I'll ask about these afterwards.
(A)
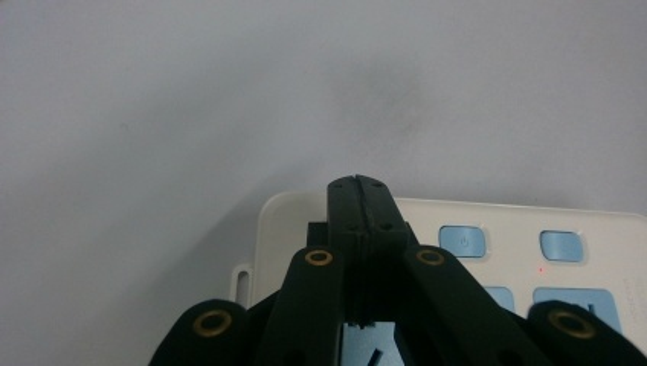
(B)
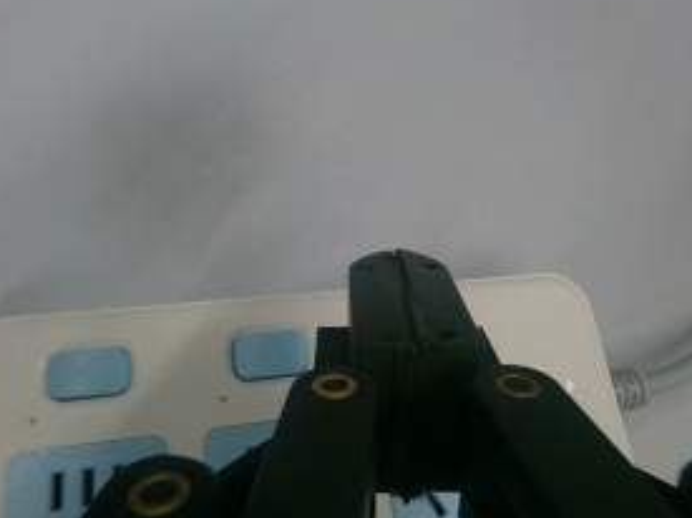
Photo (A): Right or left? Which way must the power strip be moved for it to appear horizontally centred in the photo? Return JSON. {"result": "left"}
